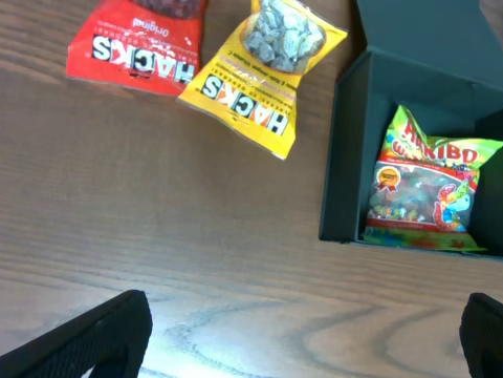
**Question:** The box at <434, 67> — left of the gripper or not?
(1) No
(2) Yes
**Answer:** 1

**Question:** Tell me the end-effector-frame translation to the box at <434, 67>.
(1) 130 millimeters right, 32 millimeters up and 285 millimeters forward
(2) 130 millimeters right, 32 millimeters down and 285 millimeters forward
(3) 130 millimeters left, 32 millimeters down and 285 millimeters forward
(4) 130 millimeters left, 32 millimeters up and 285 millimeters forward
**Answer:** 1

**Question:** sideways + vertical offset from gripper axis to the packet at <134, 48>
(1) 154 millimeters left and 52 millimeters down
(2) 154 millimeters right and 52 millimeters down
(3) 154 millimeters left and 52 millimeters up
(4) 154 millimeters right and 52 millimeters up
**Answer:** 3

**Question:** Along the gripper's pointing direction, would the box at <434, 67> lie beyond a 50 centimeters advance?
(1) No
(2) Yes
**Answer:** 1

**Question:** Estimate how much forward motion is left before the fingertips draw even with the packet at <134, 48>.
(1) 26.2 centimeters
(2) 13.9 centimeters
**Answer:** 1

